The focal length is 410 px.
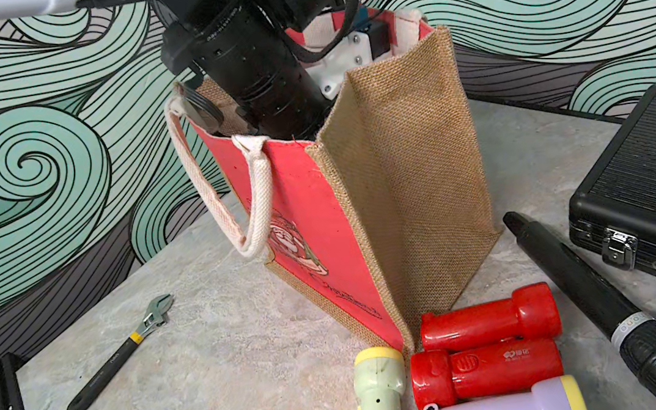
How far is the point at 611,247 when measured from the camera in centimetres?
34.6

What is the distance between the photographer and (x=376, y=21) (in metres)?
0.38

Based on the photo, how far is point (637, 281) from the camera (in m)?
0.34

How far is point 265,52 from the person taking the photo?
295 mm

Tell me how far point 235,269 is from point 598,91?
1.796 feet

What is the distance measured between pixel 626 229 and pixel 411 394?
233 mm

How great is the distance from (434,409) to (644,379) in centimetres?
15.7

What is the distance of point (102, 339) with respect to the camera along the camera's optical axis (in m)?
0.59

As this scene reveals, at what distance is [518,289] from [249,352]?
29.7cm

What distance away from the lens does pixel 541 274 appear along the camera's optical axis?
1.282 ft

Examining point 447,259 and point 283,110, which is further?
point 447,259

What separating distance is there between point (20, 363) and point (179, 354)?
283 millimetres

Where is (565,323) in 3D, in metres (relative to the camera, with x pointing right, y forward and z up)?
(0.217, 0.350, -0.101)

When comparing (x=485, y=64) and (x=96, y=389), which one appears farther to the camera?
(x=485, y=64)

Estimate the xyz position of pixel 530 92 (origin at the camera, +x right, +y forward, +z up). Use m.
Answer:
(0.313, 0.598, 0.161)

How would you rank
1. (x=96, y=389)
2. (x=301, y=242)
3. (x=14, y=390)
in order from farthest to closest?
1. (x=14, y=390)
2. (x=96, y=389)
3. (x=301, y=242)

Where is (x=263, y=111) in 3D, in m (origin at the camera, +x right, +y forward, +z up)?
(-0.047, 0.323, 0.066)

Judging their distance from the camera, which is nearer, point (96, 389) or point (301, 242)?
point (301, 242)

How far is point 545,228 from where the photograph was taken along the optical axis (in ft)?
1.30

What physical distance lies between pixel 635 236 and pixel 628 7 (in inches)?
11.18

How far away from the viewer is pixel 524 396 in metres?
0.30

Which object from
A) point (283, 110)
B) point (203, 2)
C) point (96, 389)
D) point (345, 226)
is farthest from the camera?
point (96, 389)

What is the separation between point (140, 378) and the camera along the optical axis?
1.682 feet
